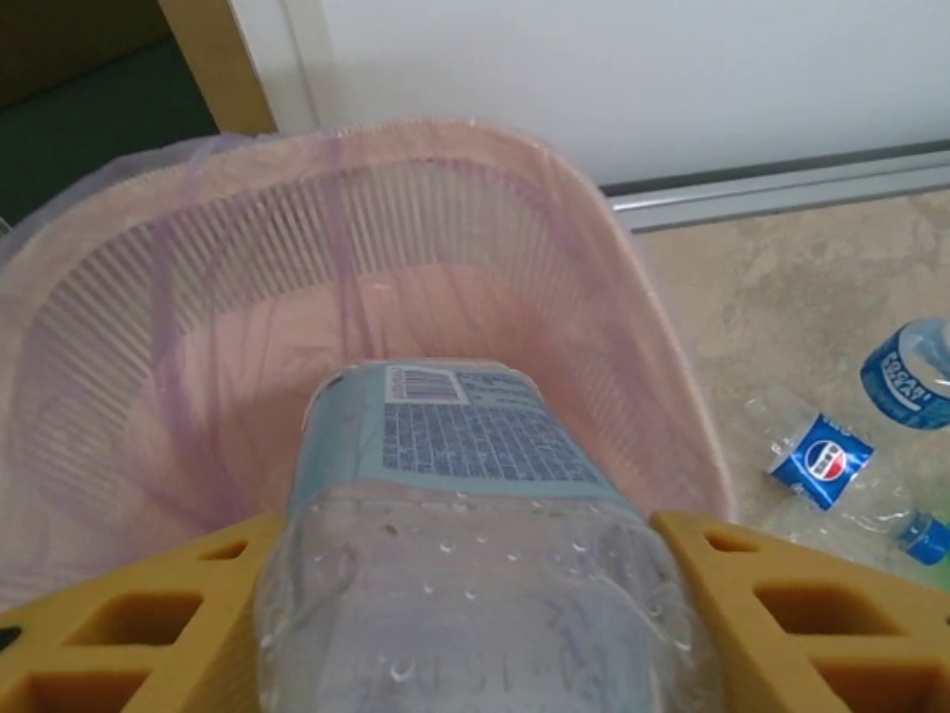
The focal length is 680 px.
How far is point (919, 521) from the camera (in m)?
0.454
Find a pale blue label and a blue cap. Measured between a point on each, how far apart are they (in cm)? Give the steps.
Pale blue label: pixel (904, 399), depth ≈ 43.0 cm
Blue cap: pixel (928, 538), depth ≈ 44.5 cm
Difference across the image ≈ 9.8 cm
Depth difference = 44.5 - 43.0 = 1.5 cm
Distance = √(difference across the image² + depth difference²) = √(9.8² + 1.5²) = 9.9 cm
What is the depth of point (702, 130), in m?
0.665
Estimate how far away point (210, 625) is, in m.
0.065
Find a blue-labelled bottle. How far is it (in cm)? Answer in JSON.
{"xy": [931, 373], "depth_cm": 41.2}
